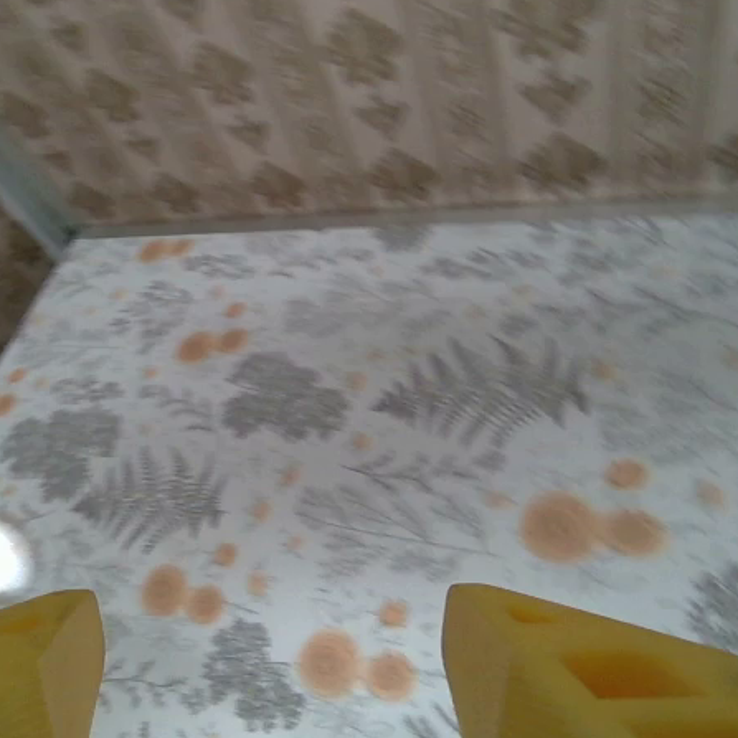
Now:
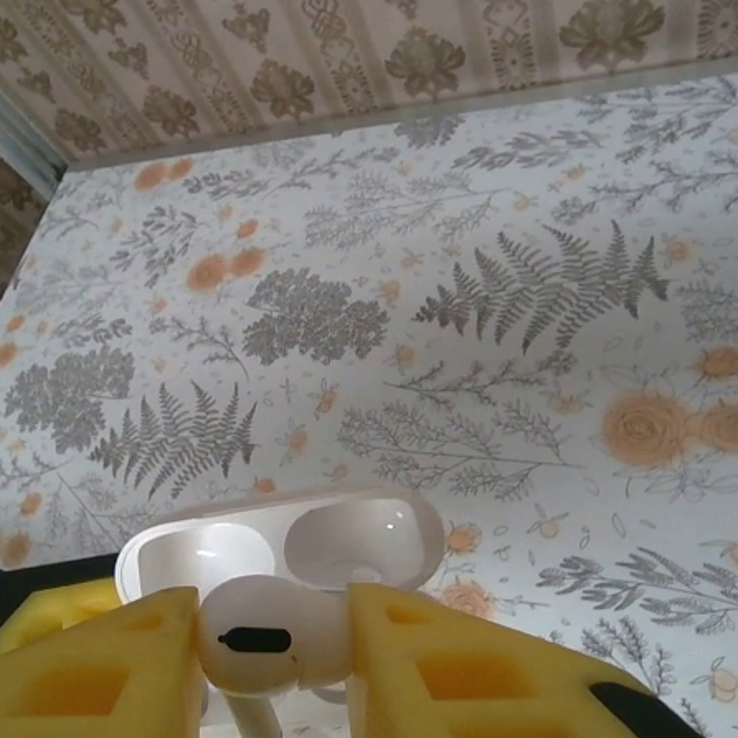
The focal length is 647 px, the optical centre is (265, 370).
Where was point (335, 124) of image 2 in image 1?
[322, 221]
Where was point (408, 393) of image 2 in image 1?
[361, 477]
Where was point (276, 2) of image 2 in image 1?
[275, 117]
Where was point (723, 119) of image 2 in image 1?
[648, 257]
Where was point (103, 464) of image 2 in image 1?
[84, 517]
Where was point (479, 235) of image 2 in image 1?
[436, 338]
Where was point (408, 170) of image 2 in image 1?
[381, 272]
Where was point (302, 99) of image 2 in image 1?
[295, 196]
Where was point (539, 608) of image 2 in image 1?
hidden
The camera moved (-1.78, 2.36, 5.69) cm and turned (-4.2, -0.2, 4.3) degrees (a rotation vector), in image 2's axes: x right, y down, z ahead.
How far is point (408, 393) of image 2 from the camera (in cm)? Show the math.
Same point in image 1: (361, 477)
Lens distortion: small
With the camera's turn undone = (361, 477) rotated by (4.2, 0.2, -4.3) degrees = (368, 421)
Shift in x = 368 - 408 = -40 px
Pixels from centre = 368 - 265 = 103 px
Depth = (focal length * move right - pixels from centre * move ahead) / shift = (647 * (-1.78) - 103 * 5.69) / (-40) = (-1151.66 - 586.07) / (-40) = -1737.73 / (-40) = 43.4 cm
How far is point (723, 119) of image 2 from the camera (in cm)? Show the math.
Same point in image 1: (648, 257)
Lens distortion: too large to triangulate
Estimated depth: about 42.6 cm
